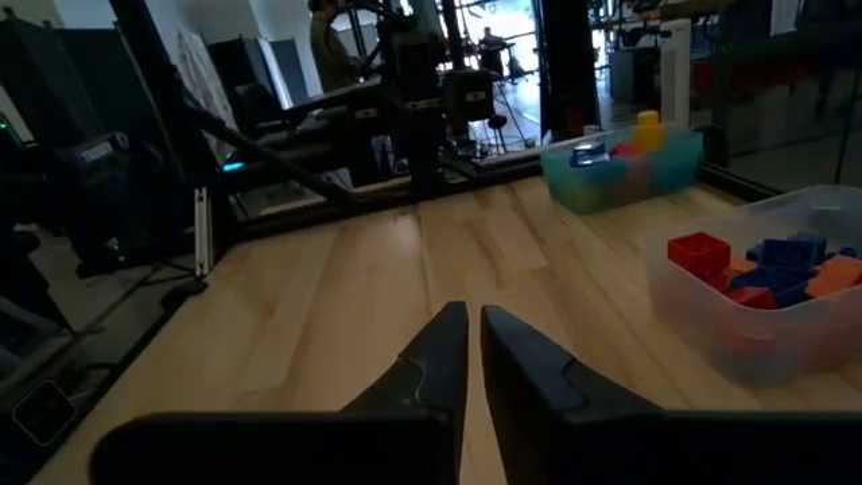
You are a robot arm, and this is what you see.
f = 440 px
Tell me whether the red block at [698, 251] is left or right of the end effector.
Right.
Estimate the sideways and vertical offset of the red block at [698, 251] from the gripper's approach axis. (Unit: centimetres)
20.0 centimetres to the right, then 7.2 centimetres down.
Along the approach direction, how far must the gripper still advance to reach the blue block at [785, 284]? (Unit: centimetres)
17.3 centimetres.
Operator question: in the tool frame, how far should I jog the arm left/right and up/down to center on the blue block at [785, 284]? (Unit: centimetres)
22.8 centimetres to the right, then 7.4 centimetres down.
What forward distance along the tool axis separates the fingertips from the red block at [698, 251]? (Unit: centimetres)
23.1 centimetres.
